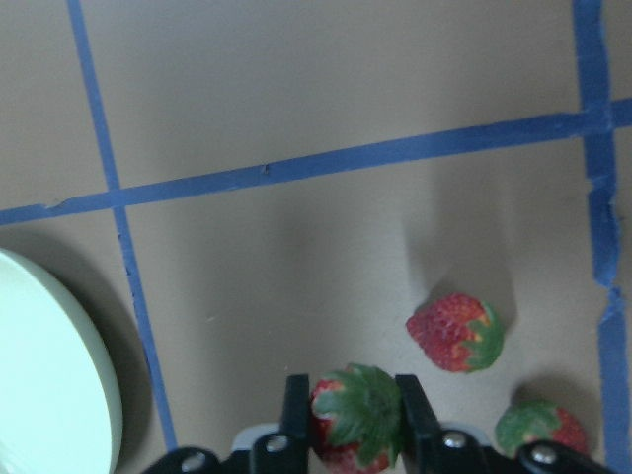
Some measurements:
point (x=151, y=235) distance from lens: 25 cm
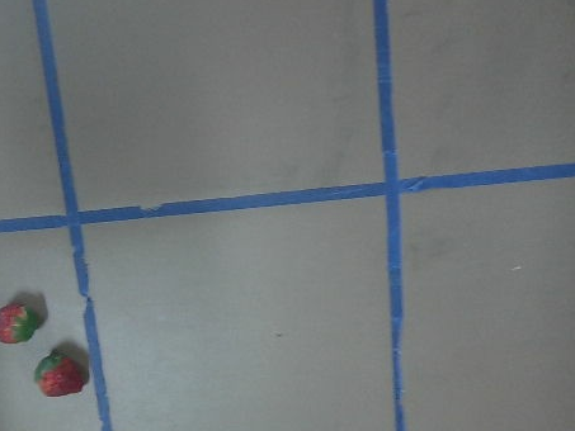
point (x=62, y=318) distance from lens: 46 cm
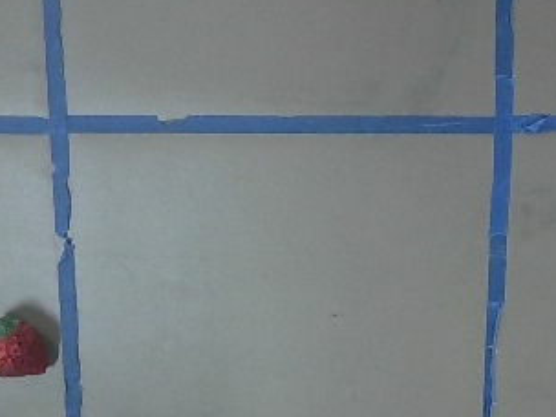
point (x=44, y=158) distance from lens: 49 cm
